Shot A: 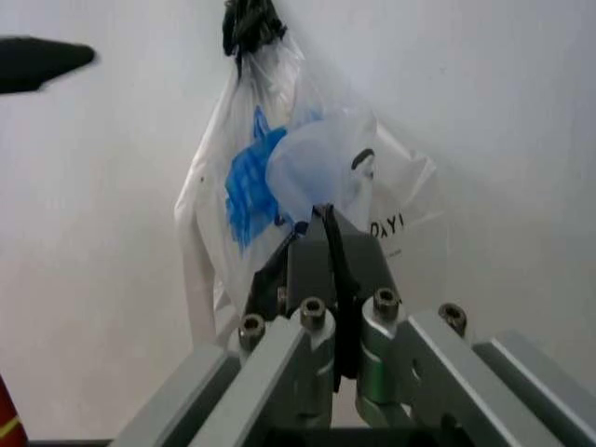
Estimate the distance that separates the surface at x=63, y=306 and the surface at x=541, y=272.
85.9 cm
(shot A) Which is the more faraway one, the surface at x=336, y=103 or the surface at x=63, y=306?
The surface at x=63, y=306
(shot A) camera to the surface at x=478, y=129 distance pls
39.5 cm
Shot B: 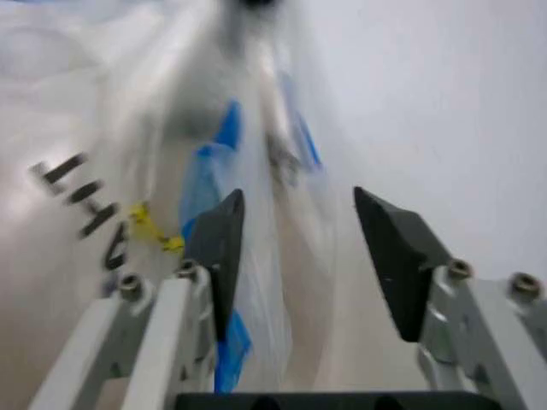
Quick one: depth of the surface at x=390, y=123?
30.7 cm
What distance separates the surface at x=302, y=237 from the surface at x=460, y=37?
21.4 cm
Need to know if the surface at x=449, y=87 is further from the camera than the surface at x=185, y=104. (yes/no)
No
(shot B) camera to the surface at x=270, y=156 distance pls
31.9 cm
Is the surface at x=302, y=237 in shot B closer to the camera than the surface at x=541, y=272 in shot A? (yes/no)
Yes
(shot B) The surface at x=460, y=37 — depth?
26.5 cm
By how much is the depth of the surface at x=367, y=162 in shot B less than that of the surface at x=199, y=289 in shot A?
11.5 cm
